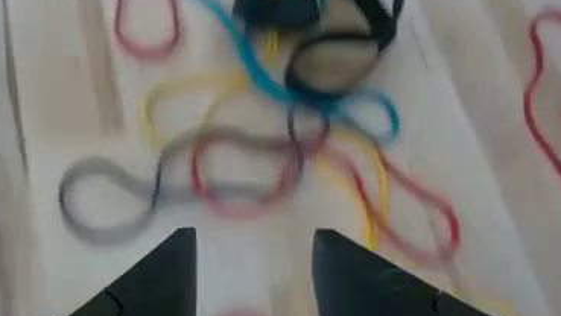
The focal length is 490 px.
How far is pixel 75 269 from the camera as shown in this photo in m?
0.184

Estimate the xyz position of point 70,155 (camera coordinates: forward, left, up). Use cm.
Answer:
(19.9, 8.9, 0.1)

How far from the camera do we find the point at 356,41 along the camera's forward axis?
0.848ft

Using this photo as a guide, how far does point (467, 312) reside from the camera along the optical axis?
0.072 metres

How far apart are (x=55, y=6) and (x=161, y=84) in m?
0.063

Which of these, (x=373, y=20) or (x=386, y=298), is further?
(x=373, y=20)

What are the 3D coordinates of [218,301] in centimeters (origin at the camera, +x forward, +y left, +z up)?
(19.9, 2.6, -5.9)

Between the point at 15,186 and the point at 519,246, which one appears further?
the point at 519,246

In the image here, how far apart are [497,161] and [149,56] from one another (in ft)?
0.608

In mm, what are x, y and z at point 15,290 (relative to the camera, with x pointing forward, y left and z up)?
(175, 101, -51)

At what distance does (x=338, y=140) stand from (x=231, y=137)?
53mm

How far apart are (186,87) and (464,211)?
14.8 centimetres

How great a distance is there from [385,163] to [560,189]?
0.100 metres

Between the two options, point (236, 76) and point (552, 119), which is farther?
point (552, 119)

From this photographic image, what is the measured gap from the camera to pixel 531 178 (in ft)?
0.899

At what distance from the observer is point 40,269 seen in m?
0.180

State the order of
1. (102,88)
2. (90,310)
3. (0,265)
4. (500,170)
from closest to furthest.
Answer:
1. (90,310)
2. (0,265)
3. (102,88)
4. (500,170)

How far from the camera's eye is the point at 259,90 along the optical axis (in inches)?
9.46

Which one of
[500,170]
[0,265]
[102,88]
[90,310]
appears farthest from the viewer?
[500,170]

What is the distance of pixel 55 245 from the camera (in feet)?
0.607

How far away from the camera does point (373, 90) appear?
0.262 metres

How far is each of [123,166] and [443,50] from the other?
0.188 meters

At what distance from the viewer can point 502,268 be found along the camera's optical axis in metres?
0.249
